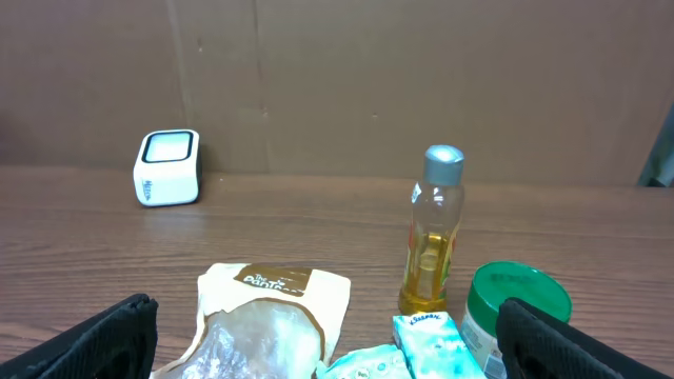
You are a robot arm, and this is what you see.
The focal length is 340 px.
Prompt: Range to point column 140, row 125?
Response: 25 inches.

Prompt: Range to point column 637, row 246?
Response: 17 inches.

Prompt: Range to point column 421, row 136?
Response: 23 inches.

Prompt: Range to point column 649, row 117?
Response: 21 inches.

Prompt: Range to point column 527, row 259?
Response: 16 inches.

